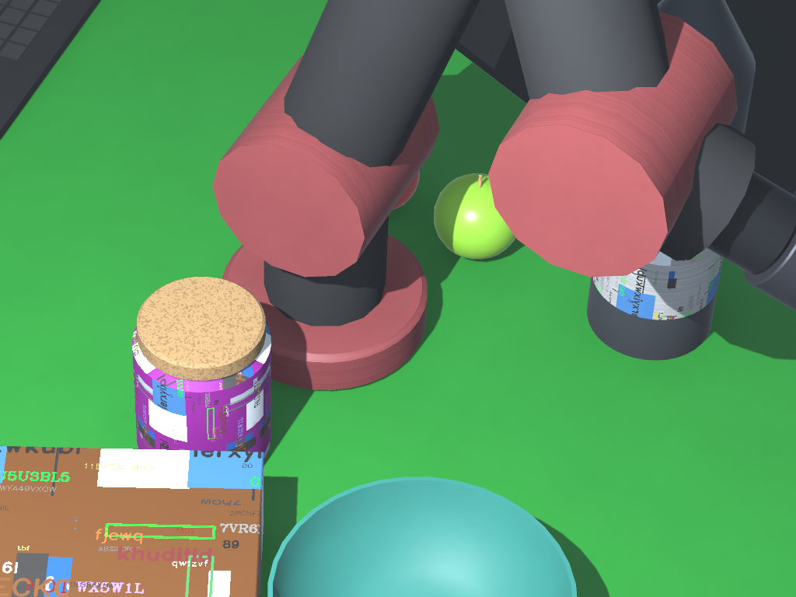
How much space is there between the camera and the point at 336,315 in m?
1.755

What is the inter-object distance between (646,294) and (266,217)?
26.8 cm

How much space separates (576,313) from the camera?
1.829 metres

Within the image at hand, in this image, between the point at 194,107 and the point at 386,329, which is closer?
the point at 386,329

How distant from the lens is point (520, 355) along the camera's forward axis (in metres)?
1.798

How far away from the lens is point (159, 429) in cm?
166.5

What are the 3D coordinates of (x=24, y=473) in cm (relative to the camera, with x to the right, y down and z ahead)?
(-23.2, 10.8, 161.2)

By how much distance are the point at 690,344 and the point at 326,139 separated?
325mm

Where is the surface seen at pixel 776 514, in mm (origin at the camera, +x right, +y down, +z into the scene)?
(248, 142, 1704)

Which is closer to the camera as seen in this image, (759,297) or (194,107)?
(759,297)

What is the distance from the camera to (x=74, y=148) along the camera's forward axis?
6.341 ft

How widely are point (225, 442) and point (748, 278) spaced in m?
0.357

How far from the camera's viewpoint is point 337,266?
168.4cm

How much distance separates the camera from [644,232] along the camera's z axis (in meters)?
1.458

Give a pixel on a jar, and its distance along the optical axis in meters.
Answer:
(202,368), 1.619 meters

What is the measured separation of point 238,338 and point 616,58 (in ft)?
1.086

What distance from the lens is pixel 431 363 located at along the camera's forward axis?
179.0cm

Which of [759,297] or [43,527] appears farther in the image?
[759,297]
